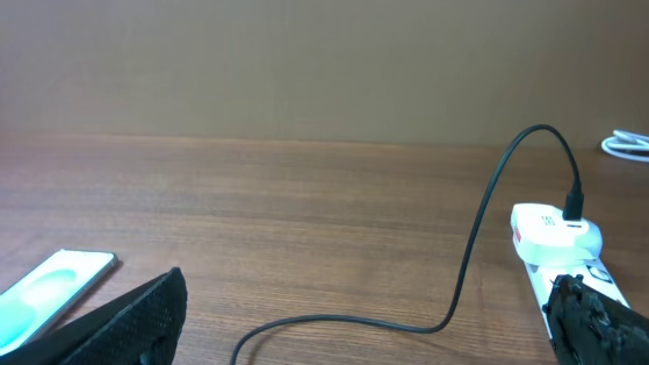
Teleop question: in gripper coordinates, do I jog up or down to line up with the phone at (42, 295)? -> down
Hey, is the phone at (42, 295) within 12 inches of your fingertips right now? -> nope
